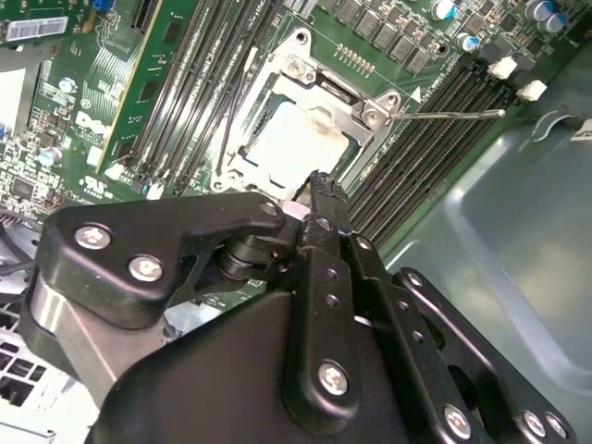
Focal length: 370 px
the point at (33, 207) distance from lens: 231 mm
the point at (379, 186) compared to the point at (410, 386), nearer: the point at (410, 386)
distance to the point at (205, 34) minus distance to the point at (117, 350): 111 mm
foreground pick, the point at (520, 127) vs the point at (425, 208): the point at (520, 127)
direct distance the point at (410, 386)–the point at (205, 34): 172 mm
